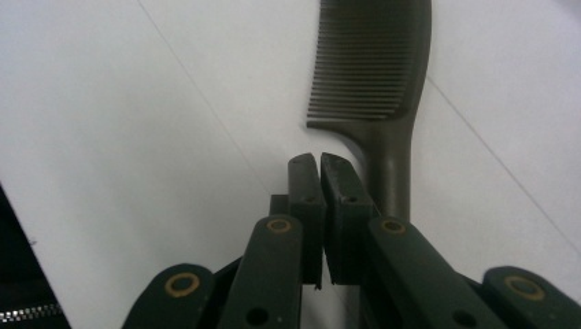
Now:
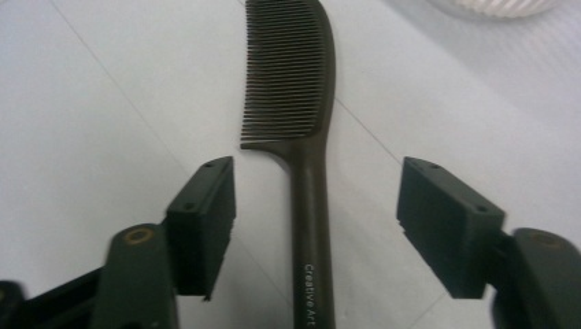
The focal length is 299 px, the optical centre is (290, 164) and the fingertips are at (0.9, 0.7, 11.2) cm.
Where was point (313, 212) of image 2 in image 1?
[393, 213]
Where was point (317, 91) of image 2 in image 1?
[403, 69]
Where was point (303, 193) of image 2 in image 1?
[381, 188]
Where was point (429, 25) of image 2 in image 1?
out of view
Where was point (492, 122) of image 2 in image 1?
out of view
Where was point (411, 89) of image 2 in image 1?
[523, 68]
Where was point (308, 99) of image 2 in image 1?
[393, 77]
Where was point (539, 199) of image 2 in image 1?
out of view
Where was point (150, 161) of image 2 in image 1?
[198, 131]
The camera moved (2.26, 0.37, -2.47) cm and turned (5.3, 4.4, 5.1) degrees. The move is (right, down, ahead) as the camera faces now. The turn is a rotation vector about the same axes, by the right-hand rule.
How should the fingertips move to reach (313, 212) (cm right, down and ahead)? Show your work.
Same point in image 1: (393, 213)
Lens distortion: small
Corrected for the turn = (393, 213) rotated by (-5.3, -4.4, -5.1) degrees = (375, 232)
Disparity in x = 375 - 313 = 62 px
Pixels from centre = 375 - 290 = 85 px
Depth = (focal length * move right - pixels from centre * move ahead) / disparity = (299 * 2.26 - 85 * (-2.47)) / 62 = (675.74 - (-209.95)) / 62 = 885.69 / 62 = 14.3 cm
Right of the camera = (x - centre x) * depth / focal length = (313 - 290) * 14.3 / 299 = 1.1 cm
Down from the camera = (y - centre y) * depth / focal length = (212 - 164) * 14.3 / 299 = 2.3 cm
Offset = (right, down, depth) - fingertips = (1.1, 2.3, 14.3) - (0.9, 0.7, 11.2) = (0.2, 1.6, 3.1) cm
If I closed now, would that point be between the fingertips? no
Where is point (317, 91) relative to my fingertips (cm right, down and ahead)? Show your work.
Same point in image 1: (403, 69)
Lens distortion: small
Corrected for the turn = (403, 69) rotated by (-5.3, -4.4, -5.1) degrees = (368, 92)
Disparity in x = 368 - 317 = 51 px
Pixels from centre = 368 - 290 = 78 px
Depth = (focal length * move right - pixels from centre * move ahead) / disparity = (299 * 2.26 - 78 * (-2.47)) / 51 = (675.74 - (-192.66)) / 51 = 868.4 / 51 = 17.0 cm
Right of the camera = (x - centre x) * depth / focal length = (317 - 290) * 17.0 / 299 = 1.5 cm
Down from the camera = (y - centre y) * depth / focal length = (91 - 164) * 17.0 / 299 = -4.2 cm
Offset = (right, down, depth) - fingertips = (1.5, -4.2, 17.0) - (0.9, 0.7, 11.2) = (0.6, -4.9, 5.8) cm
If I closed now, would that point be between the fingertips? no
